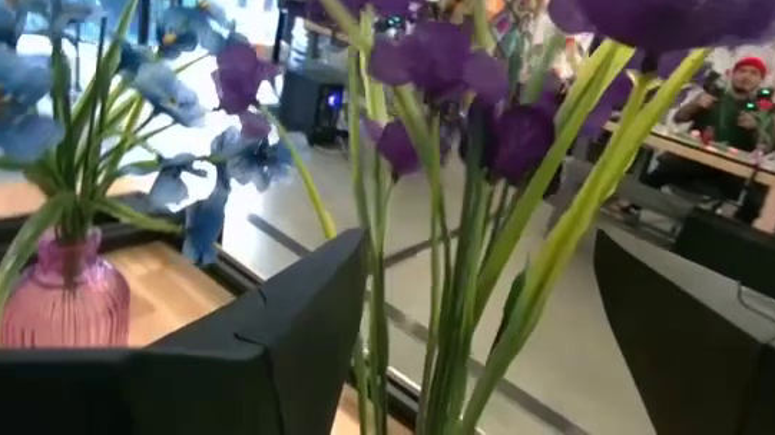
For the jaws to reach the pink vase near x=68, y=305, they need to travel nine inches left, four inches down and five inches forward.
